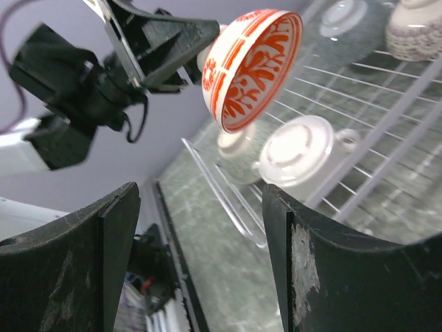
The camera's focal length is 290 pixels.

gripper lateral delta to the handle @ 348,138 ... 6.3 inches right
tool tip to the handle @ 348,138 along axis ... 5.6 inches
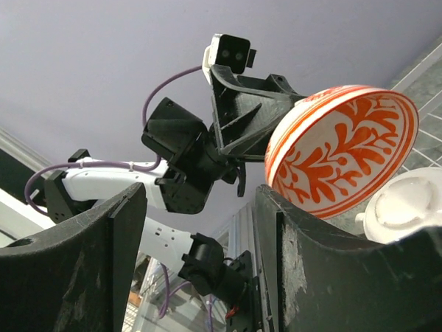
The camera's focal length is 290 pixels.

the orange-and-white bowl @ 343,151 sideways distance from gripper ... 4.4 inches right
